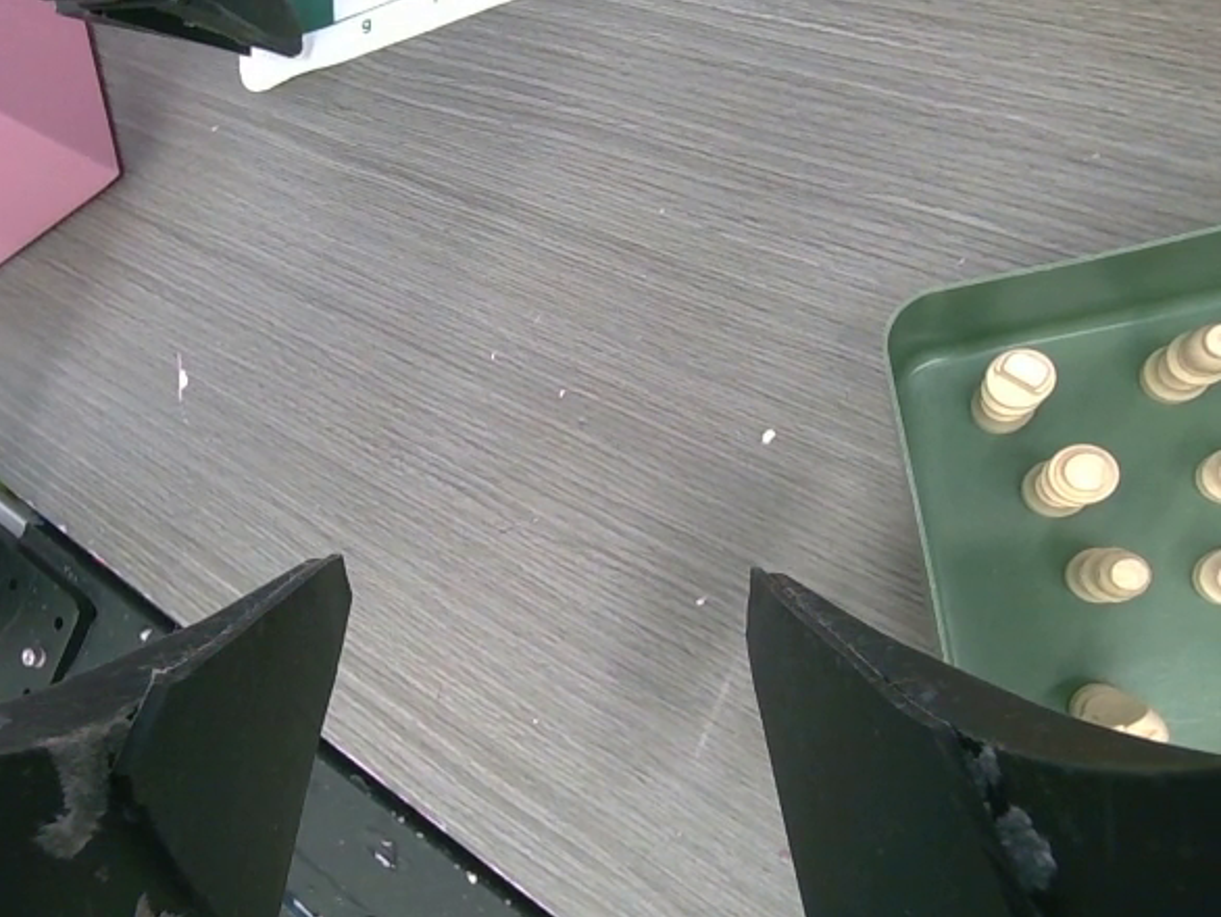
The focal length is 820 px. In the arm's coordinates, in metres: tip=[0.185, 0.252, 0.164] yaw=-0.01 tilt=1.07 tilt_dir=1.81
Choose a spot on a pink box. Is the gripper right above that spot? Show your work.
Pink box: pixel (1, 146)
Going straight down, the gripper lands at: (722, 601)
Gap right in the picture: about -0.315 m
Gap up in the picture: about 0.206 m
Picture right, in the arm's axes = (cos(yaw), sin(yaw)) = (cos(-0.01), sin(-0.01)) = (1.000, -0.010)
Picture up, in the arm's axes = (-sin(yaw), cos(yaw)) = (0.010, 1.000)
Move = gap right * picture right + gap up * picture up = -0.315 * (1.000, -0.010) + 0.206 * (0.010, 1.000) = (-0.313, 0.209) m
Target = tip + move = (0.185, 0.252) + (-0.313, 0.209) = (-0.128, 0.461) m
Length of the move = sqrt((-0.313)^2 + 0.209^2) = 0.376 m
Lined up (within 0.02 m)? 0.376 >= 0.02, so no
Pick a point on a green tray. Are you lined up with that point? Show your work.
Green tray: pixel (1015, 628)
Going straight down, the gripper lands at: (722, 601)
Gap right in the picture: about 0.090 m
Gap up in the picture: about -0.008 m
Picture right, in the arm's axes = (cos(yaw), sin(yaw)) = (cos(-0.01), sin(-0.01)) = (1.000, -0.010)
Picture up, in the arm's axes = (-sin(yaw), cos(yaw)) = (0.010, 1.000)
Move = gap right * picture right + gap up * picture up = 0.090 * (1.000, -0.010) + (-0.008) * (0.010, 1.000) = (0.090, -0.009) m
Target = tip + move = (0.185, 0.252) + (0.090, -0.009) = (0.275, 0.243) m
Length of the move = sqrt(0.090^2 + (-0.009)^2) = 0.090 m
Lined up (within 0.02 m)? 0.090 >= 0.02, so no
